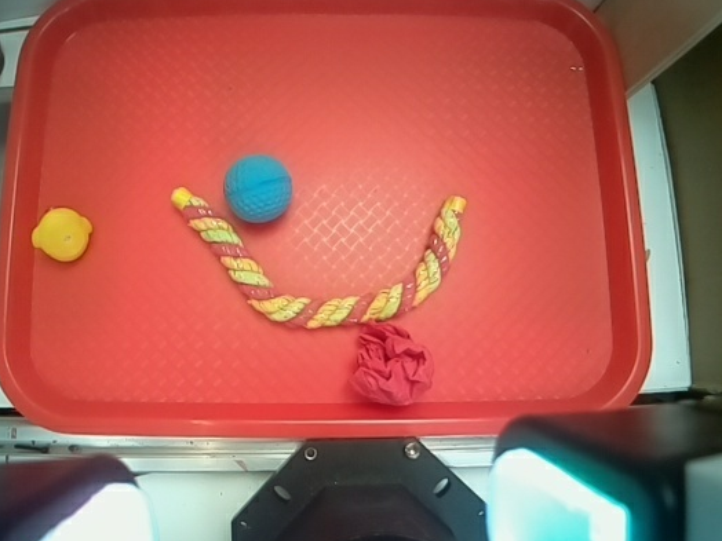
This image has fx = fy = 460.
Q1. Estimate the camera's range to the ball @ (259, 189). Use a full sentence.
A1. In camera coordinates, the ball @ (259, 189) has a depth of 25.0 centimetres.

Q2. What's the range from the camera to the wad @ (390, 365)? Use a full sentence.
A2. The depth of the wad @ (390, 365) is 24.2 centimetres.

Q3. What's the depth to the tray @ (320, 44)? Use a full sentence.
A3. The estimated depth of the tray @ (320, 44) from the camera is 31.1 centimetres.

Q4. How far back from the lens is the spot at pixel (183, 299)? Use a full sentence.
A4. The spot at pixel (183, 299) is at a depth of 27.2 centimetres.

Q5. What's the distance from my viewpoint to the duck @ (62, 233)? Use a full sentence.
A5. Seen from the camera, the duck @ (62, 233) lies at a depth of 25.6 centimetres.

